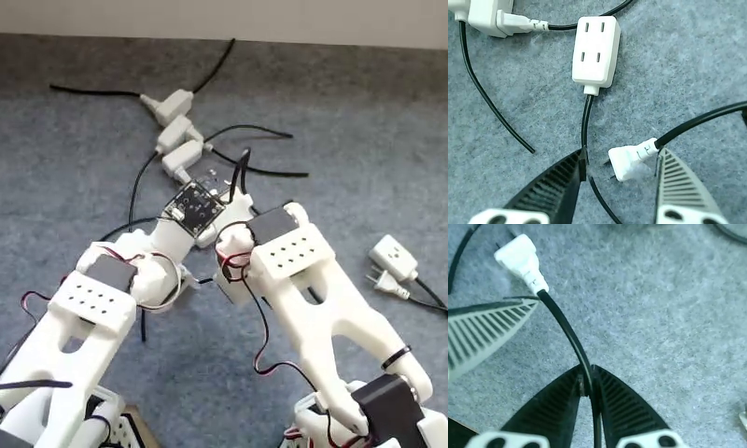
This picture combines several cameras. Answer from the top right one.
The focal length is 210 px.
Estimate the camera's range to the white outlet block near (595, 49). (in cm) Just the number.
16.7
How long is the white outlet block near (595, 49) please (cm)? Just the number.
6.2
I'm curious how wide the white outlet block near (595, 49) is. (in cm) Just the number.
3.6
